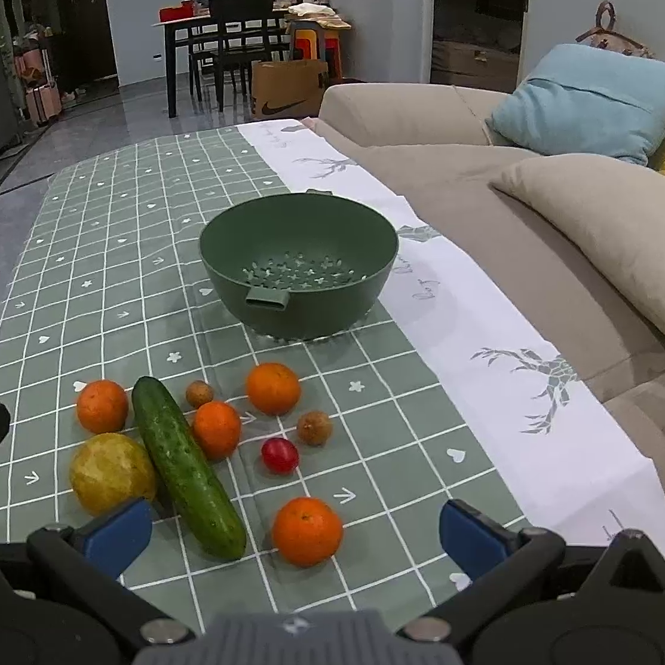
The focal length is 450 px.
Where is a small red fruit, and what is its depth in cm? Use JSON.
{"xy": [280, 454], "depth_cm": 32.3}
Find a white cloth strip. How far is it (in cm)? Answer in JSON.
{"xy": [483, 327], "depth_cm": 43.7}
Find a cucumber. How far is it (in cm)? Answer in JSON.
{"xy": [187, 465], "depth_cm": 29.0}
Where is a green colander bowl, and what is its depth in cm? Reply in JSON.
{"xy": [298, 265], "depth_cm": 51.1}
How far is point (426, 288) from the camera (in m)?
0.48
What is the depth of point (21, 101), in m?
3.01
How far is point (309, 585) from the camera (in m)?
0.28
